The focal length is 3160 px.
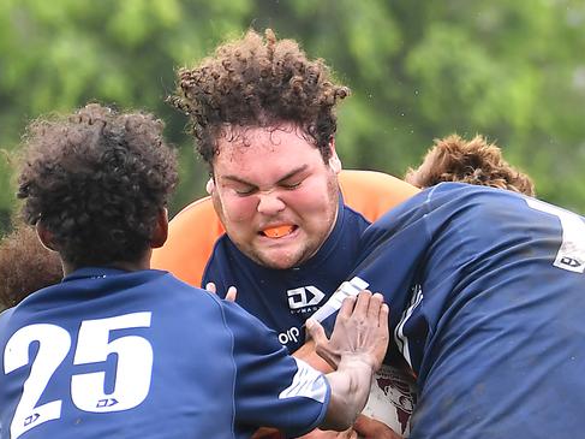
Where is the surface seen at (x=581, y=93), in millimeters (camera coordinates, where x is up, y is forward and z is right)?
(1450, 36321, 3329)

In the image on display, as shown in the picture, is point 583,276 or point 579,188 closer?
point 583,276

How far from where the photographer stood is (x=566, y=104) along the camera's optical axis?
119 feet

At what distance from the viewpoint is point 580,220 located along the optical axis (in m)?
8.84

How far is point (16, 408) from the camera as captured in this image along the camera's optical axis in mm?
7881

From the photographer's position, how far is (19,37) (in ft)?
101

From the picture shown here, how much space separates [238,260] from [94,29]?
21.3m

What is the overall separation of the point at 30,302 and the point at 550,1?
28.5 meters

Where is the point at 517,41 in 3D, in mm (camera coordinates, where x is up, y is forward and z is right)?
(1988, 35319, 2512)

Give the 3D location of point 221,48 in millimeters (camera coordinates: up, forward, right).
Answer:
(537, 9937, -223)

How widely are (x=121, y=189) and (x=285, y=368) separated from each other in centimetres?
62

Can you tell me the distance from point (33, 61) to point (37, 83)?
259 mm

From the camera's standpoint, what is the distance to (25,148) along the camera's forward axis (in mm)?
8553

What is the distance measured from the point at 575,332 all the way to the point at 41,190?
4.72 feet

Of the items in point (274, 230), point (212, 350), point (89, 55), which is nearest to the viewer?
point (212, 350)

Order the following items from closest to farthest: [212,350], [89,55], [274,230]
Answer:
[212,350]
[274,230]
[89,55]

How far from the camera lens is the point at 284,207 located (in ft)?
30.0

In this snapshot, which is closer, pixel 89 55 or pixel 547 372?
pixel 547 372

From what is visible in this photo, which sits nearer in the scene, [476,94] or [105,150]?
[105,150]

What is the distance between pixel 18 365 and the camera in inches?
315

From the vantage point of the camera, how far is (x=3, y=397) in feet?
26.5

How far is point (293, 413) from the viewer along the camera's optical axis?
8.05 m

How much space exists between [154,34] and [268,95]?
21.1 meters
